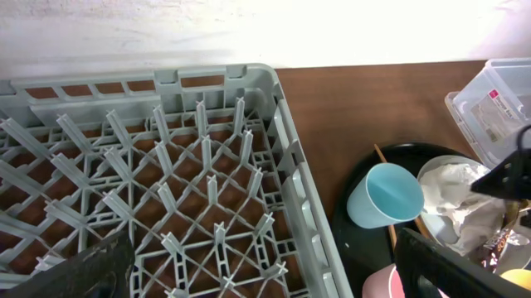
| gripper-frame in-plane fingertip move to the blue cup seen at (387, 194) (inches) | 6.5 to the right and 5.7 down |
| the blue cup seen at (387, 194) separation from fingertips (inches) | 12.5 |
